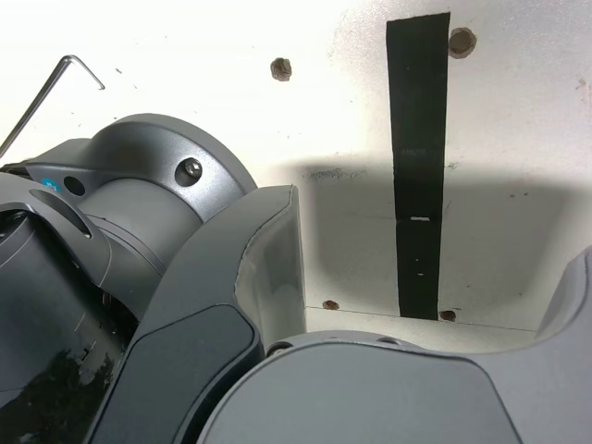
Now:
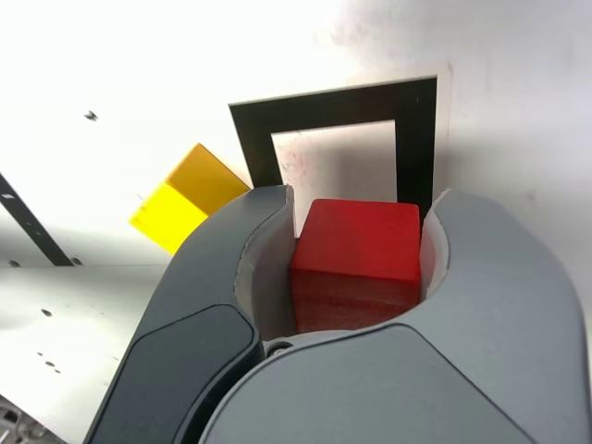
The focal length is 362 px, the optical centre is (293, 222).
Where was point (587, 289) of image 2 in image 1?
out of view
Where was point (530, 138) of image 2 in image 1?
out of view
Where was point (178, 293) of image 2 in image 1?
on the gripper
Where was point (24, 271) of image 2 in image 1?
[337, 315]
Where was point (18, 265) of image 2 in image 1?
[337, 307]
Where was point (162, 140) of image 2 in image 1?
out of view
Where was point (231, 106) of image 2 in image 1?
out of view
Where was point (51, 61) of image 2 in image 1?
out of view
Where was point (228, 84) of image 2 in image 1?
out of view
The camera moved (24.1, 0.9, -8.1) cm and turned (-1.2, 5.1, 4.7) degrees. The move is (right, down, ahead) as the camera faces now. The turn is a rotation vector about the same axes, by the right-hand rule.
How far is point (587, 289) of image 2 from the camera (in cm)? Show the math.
In image 1: out of view, so can't triangulate
Depth ≈ 21.6 cm
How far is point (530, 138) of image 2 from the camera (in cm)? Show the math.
In image 1: out of view, so can't triangulate
Depth ≈ 16.6 cm
